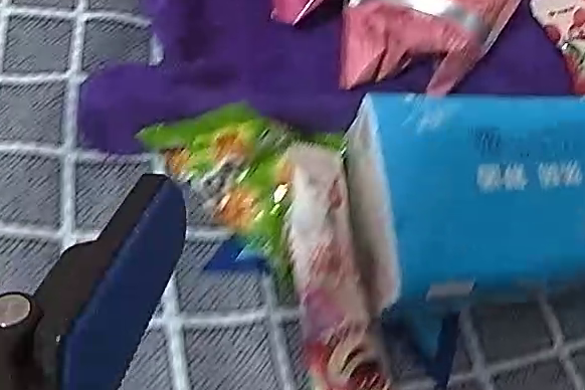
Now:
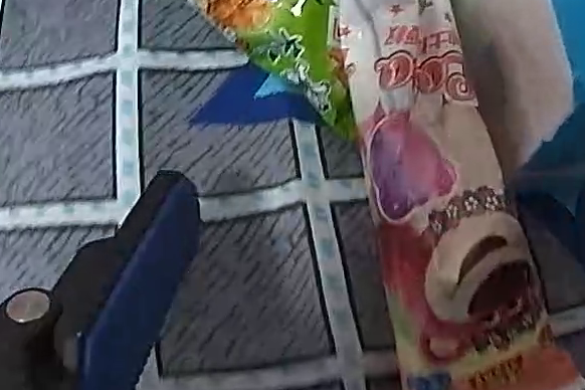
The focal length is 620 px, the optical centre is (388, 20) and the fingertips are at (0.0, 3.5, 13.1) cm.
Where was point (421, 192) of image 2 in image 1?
[328, 322]
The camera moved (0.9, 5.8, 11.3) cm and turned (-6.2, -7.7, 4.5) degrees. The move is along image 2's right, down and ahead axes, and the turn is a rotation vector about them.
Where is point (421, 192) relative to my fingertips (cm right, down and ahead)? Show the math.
Match in image 1: (328, 322)
Lens distortion: too large to triangulate
Depth ≈ 10.7 cm
Right of the camera = (x - centre x) * depth / focal length = (421 - 388) * 10.7 / 620 = 0.6 cm
Down from the camera = (y - centre y) * depth / focal length = (192 - 20) * 10.7 / 620 = 3.0 cm
From the fingertips = (right, down, depth) - fingertips = (0.6, 3.0, 10.7) - (0.0, 3.5, 13.1) = (0.6, -0.5, -2.4) cm
If I closed now, would that point be between the fingertips? maybe
